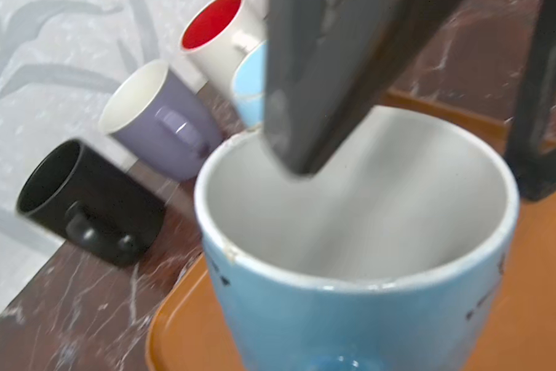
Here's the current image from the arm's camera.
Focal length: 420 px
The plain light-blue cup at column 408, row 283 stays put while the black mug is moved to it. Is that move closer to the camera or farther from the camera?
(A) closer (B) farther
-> A
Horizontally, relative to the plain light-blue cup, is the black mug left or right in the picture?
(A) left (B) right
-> A
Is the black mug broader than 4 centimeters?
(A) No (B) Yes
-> B
